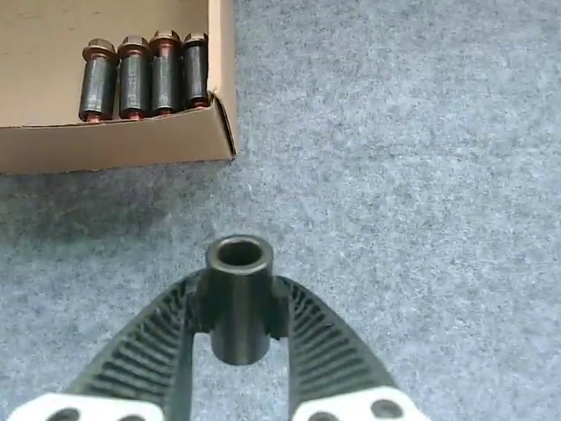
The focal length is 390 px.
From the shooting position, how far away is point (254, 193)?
0.735 feet

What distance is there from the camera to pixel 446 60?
245mm

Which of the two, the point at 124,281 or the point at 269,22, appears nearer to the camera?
the point at 124,281

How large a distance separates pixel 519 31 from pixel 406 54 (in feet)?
0.247

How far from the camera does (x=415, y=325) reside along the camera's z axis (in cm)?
19.9

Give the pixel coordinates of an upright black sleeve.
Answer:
[238,263]

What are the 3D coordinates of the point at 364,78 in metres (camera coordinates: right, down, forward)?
(0.047, -0.080, 0.241)

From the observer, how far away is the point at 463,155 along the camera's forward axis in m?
0.226

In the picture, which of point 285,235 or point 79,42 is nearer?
point 285,235

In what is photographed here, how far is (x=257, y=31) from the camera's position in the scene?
25.5 centimetres

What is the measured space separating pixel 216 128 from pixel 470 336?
0.526ft

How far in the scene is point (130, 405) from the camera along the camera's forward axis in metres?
0.074

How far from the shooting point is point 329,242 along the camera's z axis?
214 mm

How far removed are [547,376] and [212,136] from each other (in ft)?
0.655

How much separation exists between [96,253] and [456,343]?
194mm

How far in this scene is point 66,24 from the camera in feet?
0.851

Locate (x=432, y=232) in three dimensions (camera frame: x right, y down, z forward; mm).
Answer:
(78, 12, 213)

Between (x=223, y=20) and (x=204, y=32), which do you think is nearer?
(x=223, y=20)
